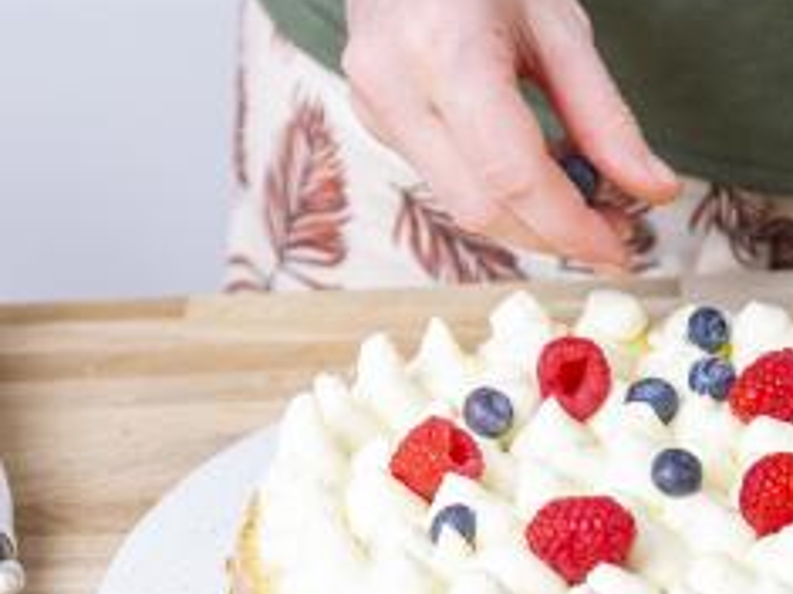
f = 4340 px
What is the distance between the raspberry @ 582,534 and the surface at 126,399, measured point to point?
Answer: Around 0.28 metres
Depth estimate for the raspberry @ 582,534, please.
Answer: Around 1.23 metres
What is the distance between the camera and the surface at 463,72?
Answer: Around 1.27 metres
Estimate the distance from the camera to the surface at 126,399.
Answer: Around 1.46 metres
